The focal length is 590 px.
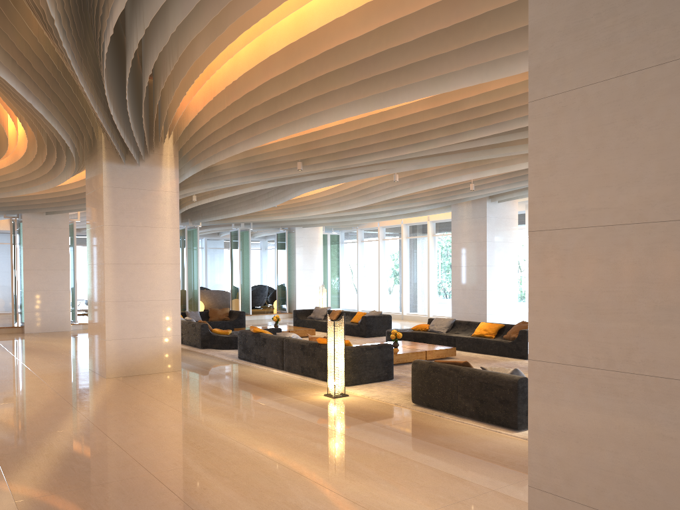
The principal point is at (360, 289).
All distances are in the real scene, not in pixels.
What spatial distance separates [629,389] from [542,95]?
1.40 meters

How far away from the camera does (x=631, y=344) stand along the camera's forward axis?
2465 mm

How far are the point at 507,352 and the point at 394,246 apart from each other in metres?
11.0

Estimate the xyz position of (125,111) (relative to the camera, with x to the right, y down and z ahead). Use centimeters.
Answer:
(-324, -245, 814)

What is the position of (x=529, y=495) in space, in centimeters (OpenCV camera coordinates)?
(83, 102, 290)

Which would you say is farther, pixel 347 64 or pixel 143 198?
pixel 143 198

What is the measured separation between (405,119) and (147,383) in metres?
5.58

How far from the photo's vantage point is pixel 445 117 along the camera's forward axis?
26.0ft

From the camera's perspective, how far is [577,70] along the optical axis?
2640 mm

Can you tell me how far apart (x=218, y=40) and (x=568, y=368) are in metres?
4.98

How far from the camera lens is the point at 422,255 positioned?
20.9 metres

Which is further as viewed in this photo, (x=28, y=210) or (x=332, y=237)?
(x=332, y=237)

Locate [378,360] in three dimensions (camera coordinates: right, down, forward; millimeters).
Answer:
(272, 1099, 8999)

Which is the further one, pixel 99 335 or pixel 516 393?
pixel 99 335

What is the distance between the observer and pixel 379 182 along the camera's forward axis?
13510 mm

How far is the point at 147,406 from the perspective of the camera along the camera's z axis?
756 cm

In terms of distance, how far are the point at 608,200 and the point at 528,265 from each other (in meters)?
0.50

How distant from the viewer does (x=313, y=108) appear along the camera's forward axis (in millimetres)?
6982

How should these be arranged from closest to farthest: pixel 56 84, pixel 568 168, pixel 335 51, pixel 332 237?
pixel 568 168, pixel 335 51, pixel 56 84, pixel 332 237

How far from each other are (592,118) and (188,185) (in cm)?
1146

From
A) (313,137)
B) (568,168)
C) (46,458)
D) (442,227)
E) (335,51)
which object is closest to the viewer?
(568,168)

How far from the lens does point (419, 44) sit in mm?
5501

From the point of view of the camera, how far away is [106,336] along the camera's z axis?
31.5 ft
